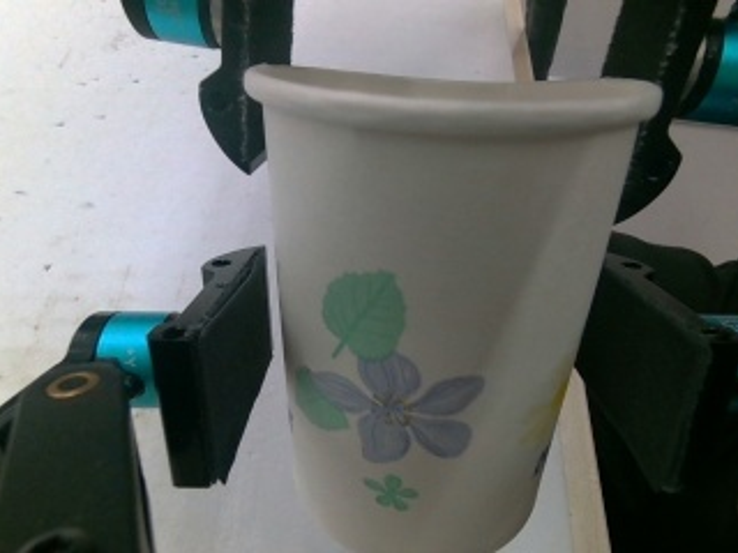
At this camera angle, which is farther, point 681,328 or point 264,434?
point 264,434

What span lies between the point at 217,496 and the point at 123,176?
0.15 m

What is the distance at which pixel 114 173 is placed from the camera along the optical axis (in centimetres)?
22.8

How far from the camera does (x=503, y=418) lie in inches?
2.85

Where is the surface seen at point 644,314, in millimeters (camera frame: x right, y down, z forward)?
(42, 6, 75)

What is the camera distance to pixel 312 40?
0.908 ft

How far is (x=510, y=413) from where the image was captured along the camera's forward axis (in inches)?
2.85

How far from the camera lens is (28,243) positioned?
0.690 feet

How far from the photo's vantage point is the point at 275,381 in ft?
0.59

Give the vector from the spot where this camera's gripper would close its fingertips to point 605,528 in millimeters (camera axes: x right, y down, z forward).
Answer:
(64, 73, 44)

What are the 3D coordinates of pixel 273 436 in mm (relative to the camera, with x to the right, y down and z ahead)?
(-33, 55, 171)

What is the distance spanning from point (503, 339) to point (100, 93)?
10.46 inches

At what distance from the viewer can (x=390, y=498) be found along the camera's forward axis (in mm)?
79

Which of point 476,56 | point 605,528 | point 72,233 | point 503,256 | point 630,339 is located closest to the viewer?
point 503,256

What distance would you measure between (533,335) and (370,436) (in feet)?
0.09

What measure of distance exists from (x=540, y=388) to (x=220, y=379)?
0.05 m

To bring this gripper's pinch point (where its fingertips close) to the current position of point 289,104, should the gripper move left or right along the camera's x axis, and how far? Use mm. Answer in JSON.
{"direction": "left", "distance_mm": 20}

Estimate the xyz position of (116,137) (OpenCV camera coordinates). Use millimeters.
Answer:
(-120, -67, 239)

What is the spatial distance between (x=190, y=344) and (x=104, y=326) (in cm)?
1.5

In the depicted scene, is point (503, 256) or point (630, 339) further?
point (630, 339)

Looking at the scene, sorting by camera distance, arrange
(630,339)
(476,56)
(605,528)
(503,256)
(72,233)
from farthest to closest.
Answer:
(476,56) → (72,233) → (605,528) → (630,339) → (503,256)

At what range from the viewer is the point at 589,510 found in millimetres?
160

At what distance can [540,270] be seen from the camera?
0.06 metres

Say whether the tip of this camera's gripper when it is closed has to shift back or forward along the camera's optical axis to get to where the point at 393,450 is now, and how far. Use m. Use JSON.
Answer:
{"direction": "back", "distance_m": 0.039}

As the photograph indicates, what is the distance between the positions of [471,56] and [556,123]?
24.7 cm

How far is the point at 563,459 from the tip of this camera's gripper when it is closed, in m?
0.09

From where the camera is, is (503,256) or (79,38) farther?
(79,38)
